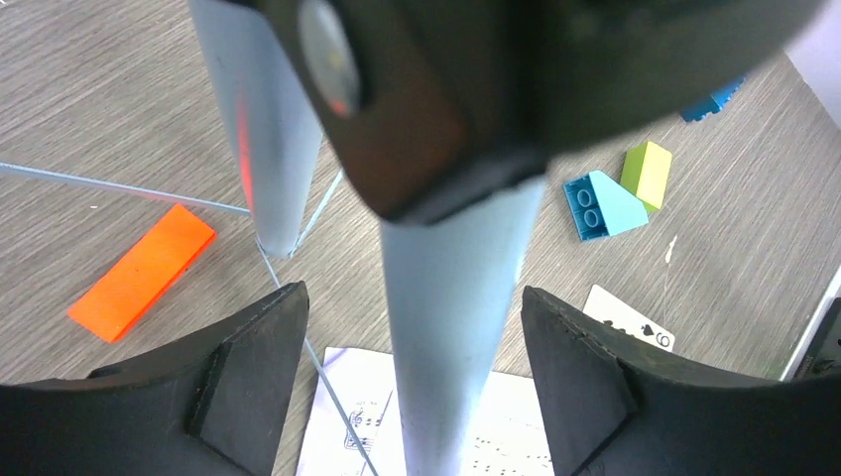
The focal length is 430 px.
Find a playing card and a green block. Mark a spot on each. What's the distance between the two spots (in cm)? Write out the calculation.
Playing card: at (605, 307), depth ≈ 32.8 cm
Green block: at (647, 168), depth ≈ 33.2 cm
Gap in the image plane ≈ 11.3 cm
Depth gap = 33.2 − 32.8 = 0.4 cm
Distance = √(gap in the image plane² + depth gap²) = √(11.3² + 0.4²) = 11.3 cm
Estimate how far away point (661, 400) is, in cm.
6.3
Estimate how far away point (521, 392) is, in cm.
29.3
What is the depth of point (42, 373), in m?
0.215
